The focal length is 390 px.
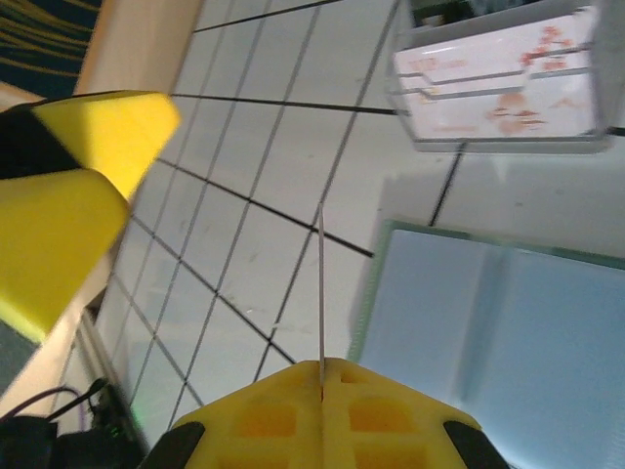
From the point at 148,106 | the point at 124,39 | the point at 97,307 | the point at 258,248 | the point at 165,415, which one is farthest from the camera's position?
the point at 97,307

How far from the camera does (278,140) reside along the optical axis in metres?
0.368

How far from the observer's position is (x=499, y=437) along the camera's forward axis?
0.586 feet

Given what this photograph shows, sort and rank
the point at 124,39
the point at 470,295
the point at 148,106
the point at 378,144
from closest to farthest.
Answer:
1. the point at 148,106
2. the point at 470,295
3. the point at 378,144
4. the point at 124,39

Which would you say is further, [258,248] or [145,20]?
[145,20]

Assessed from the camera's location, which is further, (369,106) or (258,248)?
(258,248)

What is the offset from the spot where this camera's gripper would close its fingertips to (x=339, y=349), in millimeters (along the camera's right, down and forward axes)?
(17, 42, 174)

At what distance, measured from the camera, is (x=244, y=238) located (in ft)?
1.231

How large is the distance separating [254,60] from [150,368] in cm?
38.2

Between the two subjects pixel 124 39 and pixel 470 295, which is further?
pixel 124 39

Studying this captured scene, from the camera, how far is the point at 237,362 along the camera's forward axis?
13.59 inches

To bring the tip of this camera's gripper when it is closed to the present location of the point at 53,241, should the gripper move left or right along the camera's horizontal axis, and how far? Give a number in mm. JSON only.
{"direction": "left", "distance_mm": 62}

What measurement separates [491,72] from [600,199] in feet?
0.256

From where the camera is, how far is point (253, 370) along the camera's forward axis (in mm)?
327

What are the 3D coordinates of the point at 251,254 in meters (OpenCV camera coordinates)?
(-0.057, 0.015, 0.362)

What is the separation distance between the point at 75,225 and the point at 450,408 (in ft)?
0.299

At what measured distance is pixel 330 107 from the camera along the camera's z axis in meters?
0.324

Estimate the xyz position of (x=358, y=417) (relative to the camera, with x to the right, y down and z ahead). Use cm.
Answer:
(0.8, 3.2, 7.0)

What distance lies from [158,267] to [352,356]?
0.342m

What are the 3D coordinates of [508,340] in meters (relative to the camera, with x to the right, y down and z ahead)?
(0.093, 0.049, 0.182)

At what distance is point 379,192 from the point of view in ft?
0.885

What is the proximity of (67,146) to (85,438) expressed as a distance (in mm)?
388

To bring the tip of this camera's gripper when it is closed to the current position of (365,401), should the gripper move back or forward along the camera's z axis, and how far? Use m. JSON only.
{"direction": "back", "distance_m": 0.023}

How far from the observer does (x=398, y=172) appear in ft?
0.858

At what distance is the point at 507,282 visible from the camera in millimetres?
188

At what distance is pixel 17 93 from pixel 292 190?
0.488m

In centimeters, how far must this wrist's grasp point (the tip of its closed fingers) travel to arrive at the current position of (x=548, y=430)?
13.2
